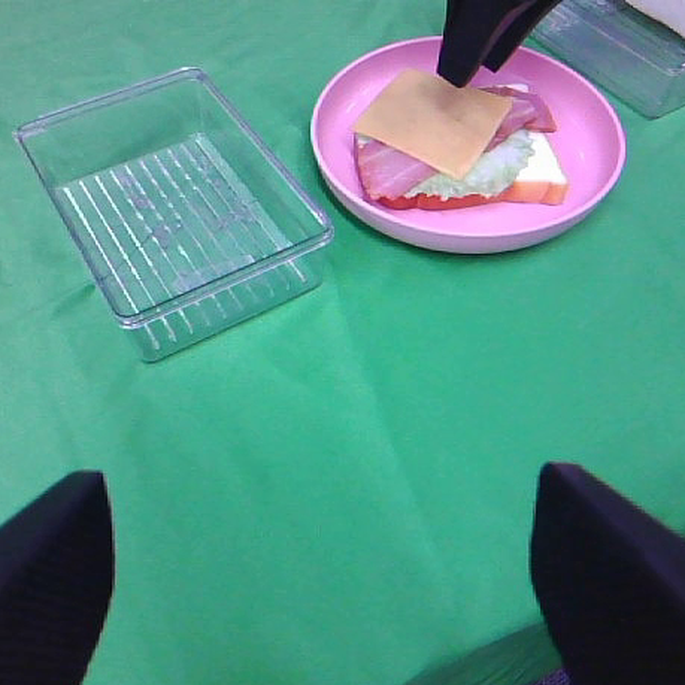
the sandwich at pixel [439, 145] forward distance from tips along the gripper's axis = 15.7in
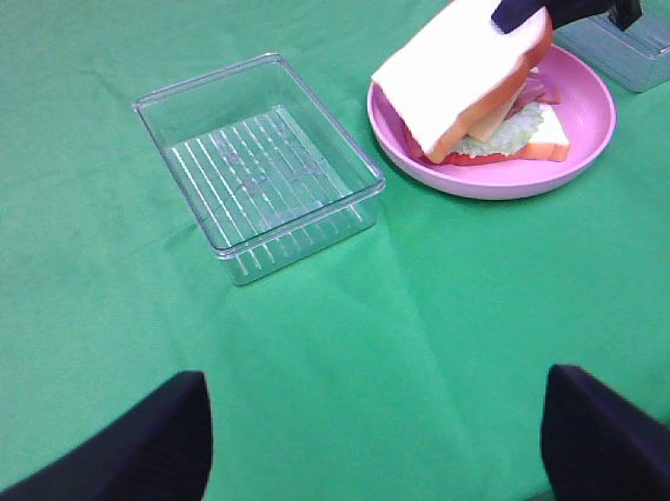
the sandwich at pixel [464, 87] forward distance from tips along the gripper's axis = 13.9in
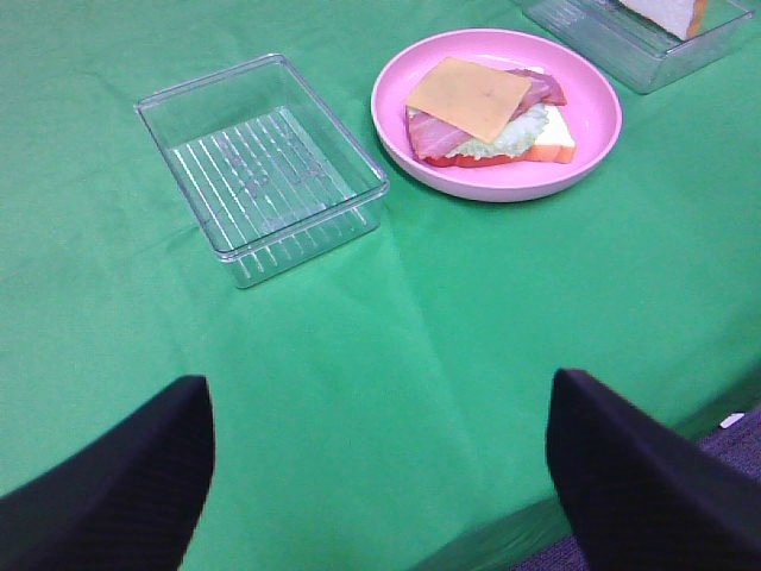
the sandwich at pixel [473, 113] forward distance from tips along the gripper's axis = 15.7in
